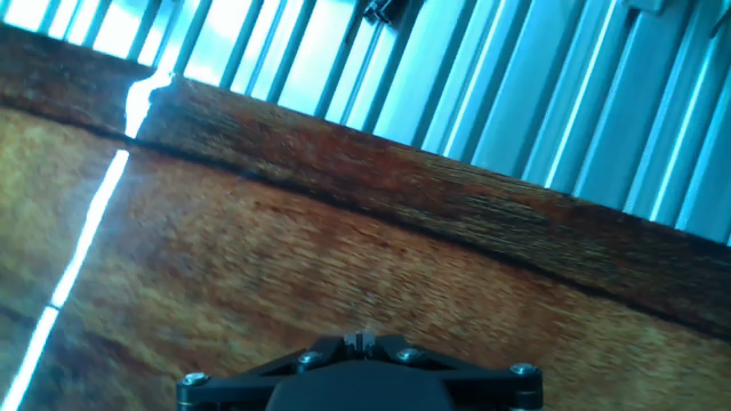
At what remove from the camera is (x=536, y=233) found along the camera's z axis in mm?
386

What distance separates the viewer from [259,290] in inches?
15.47

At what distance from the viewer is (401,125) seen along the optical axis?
15.82 inches

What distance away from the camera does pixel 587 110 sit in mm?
395

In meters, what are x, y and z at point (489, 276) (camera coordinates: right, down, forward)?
(0.090, 0.057, 0.385)

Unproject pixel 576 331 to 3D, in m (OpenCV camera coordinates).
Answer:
(0.151, 0.095, 0.377)

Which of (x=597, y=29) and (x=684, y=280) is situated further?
(x=597, y=29)

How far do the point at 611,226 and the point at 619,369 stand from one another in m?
0.10

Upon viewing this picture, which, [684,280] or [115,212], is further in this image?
[115,212]

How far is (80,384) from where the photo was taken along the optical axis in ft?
1.29

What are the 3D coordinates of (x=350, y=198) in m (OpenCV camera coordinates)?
(-0.015, -0.002, 0.396)

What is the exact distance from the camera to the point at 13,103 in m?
0.42

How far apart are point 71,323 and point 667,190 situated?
18.18 inches

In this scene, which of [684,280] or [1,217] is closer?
[684,280]

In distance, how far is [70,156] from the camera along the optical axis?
0.41 m

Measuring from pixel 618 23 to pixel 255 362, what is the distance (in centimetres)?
38.0

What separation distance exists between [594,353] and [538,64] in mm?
220

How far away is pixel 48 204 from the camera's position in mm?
408

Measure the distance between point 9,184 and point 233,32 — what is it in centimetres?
21.5

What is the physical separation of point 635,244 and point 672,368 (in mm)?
91

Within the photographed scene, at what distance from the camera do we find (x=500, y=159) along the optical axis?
0.40 metres
